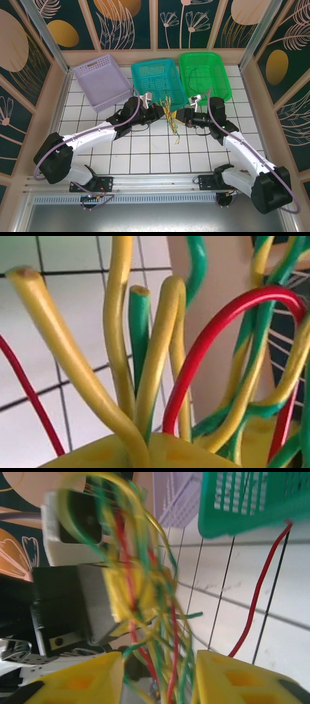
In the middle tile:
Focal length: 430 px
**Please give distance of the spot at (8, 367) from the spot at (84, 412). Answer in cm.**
10.7 cm

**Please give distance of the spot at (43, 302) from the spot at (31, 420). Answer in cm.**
30.6 cm

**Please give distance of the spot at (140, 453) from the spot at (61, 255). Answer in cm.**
34.8 cm

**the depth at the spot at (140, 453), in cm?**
7.5 cm

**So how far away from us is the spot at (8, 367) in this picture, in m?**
0.327 m

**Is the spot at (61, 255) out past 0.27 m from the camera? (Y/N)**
Y

